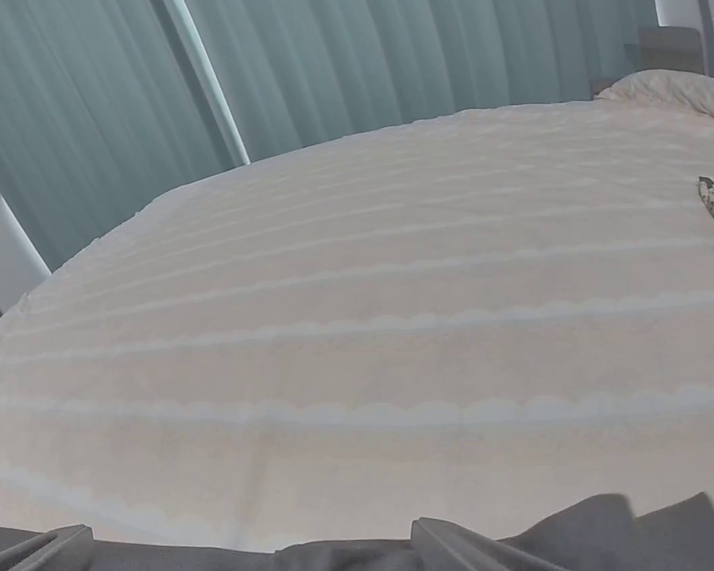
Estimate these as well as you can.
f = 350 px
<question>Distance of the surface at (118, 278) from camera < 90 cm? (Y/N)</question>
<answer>Y</answer>
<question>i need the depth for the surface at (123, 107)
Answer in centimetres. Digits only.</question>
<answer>129.9</answer>
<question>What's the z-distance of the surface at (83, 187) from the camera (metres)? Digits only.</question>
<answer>1.482</answer>
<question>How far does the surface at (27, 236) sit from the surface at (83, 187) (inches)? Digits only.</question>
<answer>26.0</answer>
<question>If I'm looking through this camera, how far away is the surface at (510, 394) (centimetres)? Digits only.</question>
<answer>17.4</answer>
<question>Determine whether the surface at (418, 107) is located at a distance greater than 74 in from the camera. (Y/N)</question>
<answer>N</answer>
